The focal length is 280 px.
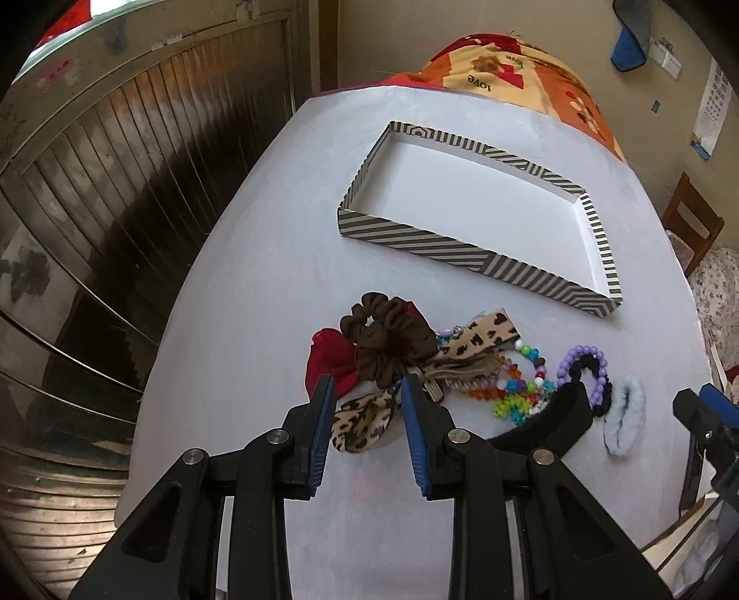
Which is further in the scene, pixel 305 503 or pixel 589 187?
pixel 589 187

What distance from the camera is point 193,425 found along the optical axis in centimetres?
18.4

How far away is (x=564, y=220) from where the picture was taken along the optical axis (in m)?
0.333

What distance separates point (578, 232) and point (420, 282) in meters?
0.281

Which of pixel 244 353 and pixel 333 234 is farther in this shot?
pixel 333 234

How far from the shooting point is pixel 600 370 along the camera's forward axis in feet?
0.694

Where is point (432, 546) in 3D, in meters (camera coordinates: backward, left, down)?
(-0.154, -0.047, 0.178)

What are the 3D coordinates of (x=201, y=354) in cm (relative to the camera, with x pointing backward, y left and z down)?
(-21.3, 14.6, 3.9)

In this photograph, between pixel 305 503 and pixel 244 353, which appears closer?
pixel 305 503

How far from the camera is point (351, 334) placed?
203 millimetres

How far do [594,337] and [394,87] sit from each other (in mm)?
505

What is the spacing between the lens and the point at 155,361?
0.671 feet

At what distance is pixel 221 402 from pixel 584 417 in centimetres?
30.0

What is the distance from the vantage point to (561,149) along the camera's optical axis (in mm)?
382

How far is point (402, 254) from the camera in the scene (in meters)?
0.274

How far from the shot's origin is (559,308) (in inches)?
10.18

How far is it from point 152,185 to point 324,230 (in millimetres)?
247

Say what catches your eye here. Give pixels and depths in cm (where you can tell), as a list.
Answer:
- black-and-white striped tray (416,240): 25.7 cm
- dark ribbed shutter (116,185)
